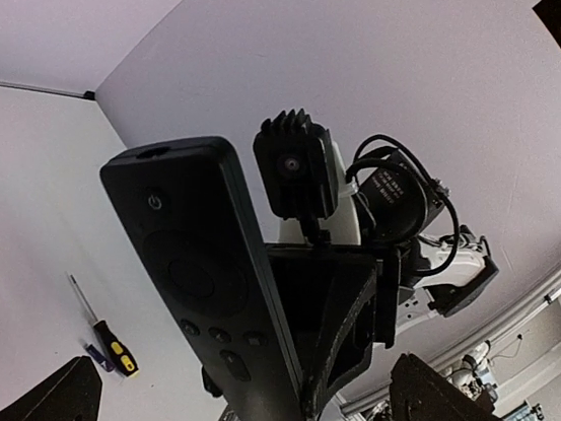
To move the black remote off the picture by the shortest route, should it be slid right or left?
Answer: left
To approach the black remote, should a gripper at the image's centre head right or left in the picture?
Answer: left
